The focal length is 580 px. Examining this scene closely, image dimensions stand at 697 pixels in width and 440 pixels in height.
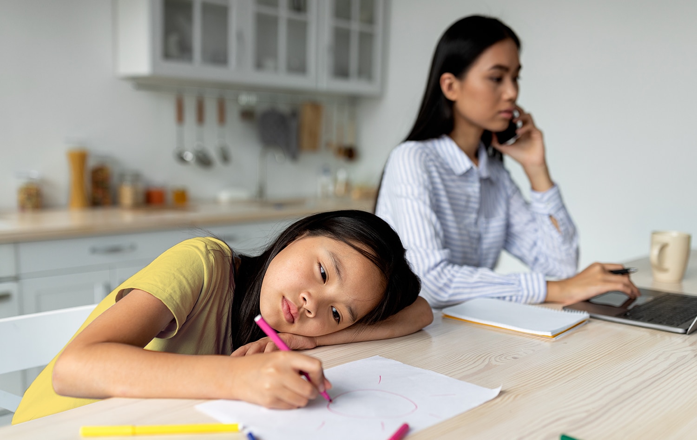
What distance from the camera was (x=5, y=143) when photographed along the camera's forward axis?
260cm

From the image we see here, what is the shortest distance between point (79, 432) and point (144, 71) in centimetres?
239

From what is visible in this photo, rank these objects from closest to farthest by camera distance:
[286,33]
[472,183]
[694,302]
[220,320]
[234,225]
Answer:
[220,320]
[694,302]
[472,183]
[234,225]
[286,33]

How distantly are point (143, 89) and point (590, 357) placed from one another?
8.84 ft

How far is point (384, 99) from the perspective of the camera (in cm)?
380

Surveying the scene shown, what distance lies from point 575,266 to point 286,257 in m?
1.11

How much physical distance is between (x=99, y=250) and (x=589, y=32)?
2.45 m

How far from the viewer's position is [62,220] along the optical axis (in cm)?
239

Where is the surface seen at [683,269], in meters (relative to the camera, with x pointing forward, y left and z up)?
(1.59, -0.92, -0.14)

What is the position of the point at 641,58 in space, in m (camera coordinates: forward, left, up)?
(2.63, -1.33, 0.73)

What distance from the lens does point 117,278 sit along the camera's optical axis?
2.39m

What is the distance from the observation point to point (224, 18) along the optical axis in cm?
297

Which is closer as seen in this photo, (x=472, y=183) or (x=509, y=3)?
(x=472, y=183)

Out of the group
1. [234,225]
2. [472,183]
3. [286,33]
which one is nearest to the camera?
[472,183]

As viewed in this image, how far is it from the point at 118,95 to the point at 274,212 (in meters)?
0.99

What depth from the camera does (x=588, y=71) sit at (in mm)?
2820

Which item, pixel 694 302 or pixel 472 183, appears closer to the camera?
pixel 694 302

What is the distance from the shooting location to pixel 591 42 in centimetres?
280

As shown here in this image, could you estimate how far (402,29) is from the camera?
365 cm

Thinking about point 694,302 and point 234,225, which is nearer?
point 694,302

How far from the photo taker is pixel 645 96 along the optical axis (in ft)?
8.62

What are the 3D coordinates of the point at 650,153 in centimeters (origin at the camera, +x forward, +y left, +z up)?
(262, -137, 30)

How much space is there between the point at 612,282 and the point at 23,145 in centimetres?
252
